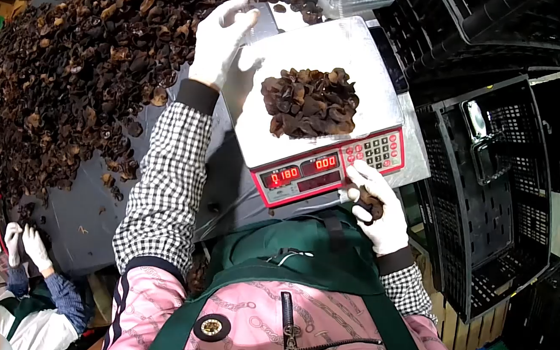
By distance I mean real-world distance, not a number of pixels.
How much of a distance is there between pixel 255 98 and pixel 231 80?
0.092 meters

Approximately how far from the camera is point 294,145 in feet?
1.433

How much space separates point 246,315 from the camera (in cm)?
20.3

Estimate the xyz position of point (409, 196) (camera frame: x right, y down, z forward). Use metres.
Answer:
(0.643, 0.092, 1.183)

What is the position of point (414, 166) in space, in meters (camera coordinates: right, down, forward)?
(0.299, -0.024, 0.527)

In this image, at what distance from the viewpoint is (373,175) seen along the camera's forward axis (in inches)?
17.07

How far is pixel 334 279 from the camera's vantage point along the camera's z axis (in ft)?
0.886

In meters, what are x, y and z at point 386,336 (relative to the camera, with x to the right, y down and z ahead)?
(0.106, 0.148, 0.199)

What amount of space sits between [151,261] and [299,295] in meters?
0.167

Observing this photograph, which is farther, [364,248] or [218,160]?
[218,160]

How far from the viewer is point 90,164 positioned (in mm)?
576

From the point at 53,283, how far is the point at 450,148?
1154mm

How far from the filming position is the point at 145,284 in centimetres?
22.9

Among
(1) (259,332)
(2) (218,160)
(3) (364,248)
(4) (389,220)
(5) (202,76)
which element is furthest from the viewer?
(2) (218,160)

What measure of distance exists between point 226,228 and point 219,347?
1.300 ft

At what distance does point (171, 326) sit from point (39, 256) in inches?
30.21

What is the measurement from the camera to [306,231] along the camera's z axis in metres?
0.454

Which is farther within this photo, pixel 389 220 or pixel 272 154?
pixel 272 154

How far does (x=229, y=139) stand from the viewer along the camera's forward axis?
552mm

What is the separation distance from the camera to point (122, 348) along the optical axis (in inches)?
6.14

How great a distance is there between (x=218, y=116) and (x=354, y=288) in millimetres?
441

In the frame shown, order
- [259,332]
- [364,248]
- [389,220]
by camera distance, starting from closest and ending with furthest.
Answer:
[259,332], [389,220], [364,248]
